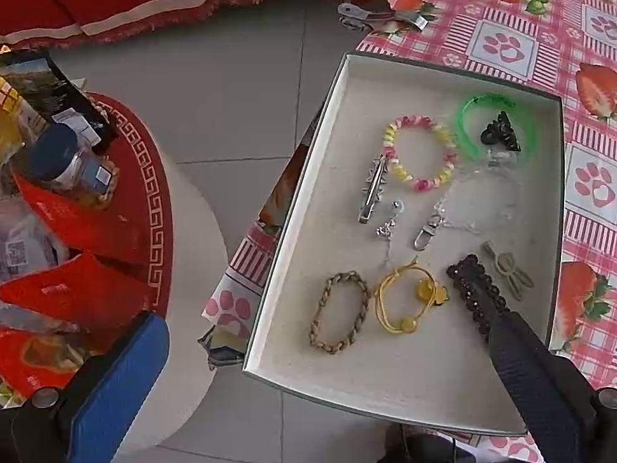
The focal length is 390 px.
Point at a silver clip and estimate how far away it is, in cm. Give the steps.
Position in the image: (436, 219)
Edges: (415, 249), (439, 214)
Span in the image = √((439 − 415)² + (249 − 214)²) = 42 px
Real span ≈ 3.5 cm
Depth = focal length × real span ÷ span in the image = 390 × 3.5 ÷ 42 = 32.5 cm
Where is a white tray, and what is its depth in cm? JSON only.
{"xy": [436, 374], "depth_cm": 26.6}
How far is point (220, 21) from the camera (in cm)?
117.5
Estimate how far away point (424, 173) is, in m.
0.326
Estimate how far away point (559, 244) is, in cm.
26.4
